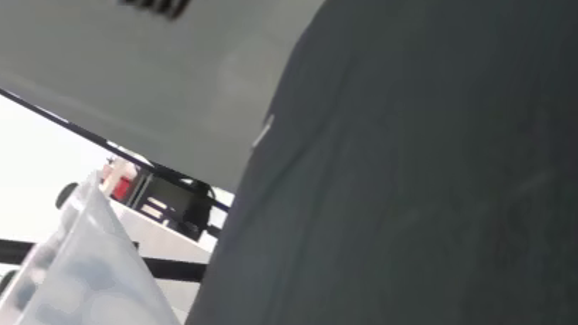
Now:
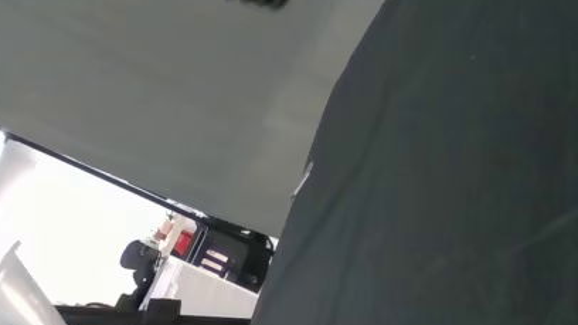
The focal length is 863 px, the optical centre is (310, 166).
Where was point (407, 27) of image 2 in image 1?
out of view
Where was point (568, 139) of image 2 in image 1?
[540, 110]
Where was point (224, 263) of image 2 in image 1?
[163, 210]
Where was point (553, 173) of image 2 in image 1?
[524, 140]
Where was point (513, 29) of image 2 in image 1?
[489, 3]
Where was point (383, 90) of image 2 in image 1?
[350, 49]
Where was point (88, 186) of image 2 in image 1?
[26, 124]
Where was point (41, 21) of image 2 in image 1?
out of view
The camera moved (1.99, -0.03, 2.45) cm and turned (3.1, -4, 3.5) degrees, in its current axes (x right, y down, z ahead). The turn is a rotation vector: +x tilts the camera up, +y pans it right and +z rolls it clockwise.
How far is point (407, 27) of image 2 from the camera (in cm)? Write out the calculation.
Match in image 1: out of view, so can't triangulate
Estimated depth ≈ 67.5 cm
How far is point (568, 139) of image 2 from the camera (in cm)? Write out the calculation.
Match in image 1: (540, 110)
Lens distortion: small
Without the rotation = (540, 110) rotated by (-3.1, 4, -3.5) degrees = (603, 140)
Shift in x = 603 − 568 = 35 px
Pixels from centre = 603 − 310 = 293 px
Depth = (focal length × move right − pixels from centre × move ahead) / shift = (863 × 1.99 − 293 × 2.45) / 35 = (1717.37 − 717.85) / 35 = 999.52 / 35 = 28.6 cm
